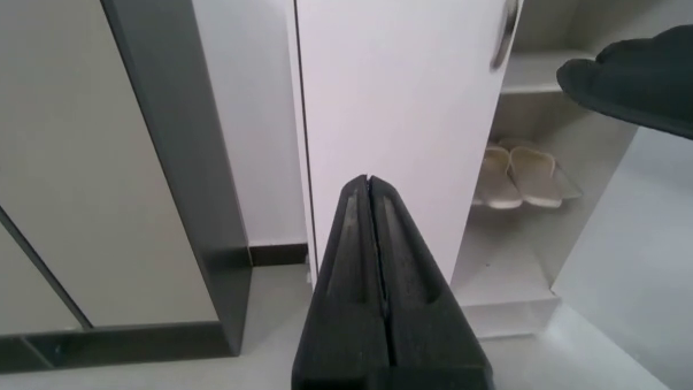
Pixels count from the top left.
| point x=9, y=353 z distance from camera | 75 cm |
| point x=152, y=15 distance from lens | 47 cm |
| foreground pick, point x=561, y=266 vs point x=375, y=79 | point x=375, y=79 |
